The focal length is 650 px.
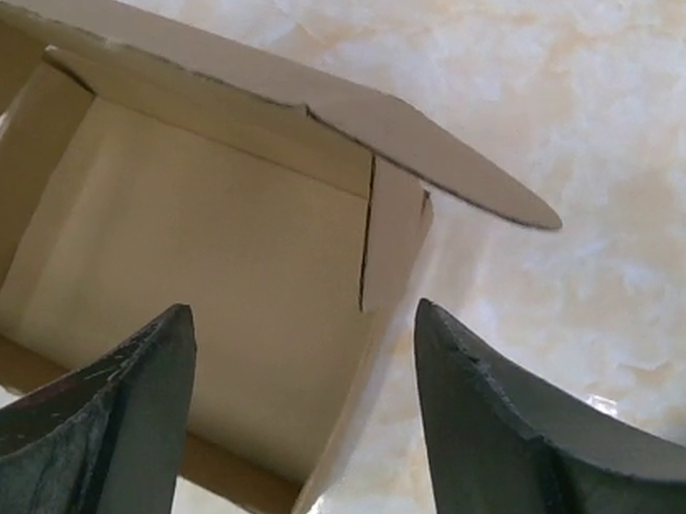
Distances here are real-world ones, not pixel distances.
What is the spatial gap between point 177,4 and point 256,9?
0.059m

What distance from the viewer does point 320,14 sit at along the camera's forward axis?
43.0cm

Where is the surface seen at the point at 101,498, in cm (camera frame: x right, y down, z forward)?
(-3.1, 3.1, 8.2)

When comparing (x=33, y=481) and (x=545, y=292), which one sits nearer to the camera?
(x=33, y=481)

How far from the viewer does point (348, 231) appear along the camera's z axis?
40.6 centimetres

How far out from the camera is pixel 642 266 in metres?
0.379

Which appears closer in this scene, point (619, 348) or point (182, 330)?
point (182, 330)

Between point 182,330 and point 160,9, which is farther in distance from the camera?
point 160,9

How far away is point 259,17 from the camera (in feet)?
1.430

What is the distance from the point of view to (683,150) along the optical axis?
0.384 meters

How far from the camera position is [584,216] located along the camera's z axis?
38.7 centimetres

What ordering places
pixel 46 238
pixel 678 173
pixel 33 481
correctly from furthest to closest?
pixel 46 238 → pixel 678 173 → pixel 33 481

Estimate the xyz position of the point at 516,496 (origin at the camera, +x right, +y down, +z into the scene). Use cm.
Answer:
(2.1, 2.9, 7.9)

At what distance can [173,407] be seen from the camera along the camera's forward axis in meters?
0.125

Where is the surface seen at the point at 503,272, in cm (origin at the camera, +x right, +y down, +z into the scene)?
(9.6, 0.9, 39.0)

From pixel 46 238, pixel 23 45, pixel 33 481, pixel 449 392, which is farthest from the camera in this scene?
pixel 46 238

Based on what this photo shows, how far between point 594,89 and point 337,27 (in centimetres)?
16.9

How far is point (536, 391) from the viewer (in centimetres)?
9.6

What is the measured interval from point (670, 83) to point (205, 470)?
14.08 inches

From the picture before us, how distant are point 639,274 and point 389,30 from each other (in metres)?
0.216

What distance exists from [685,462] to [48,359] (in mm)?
427

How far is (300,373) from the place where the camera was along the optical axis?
399 millimetres

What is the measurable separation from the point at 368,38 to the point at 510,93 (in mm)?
99
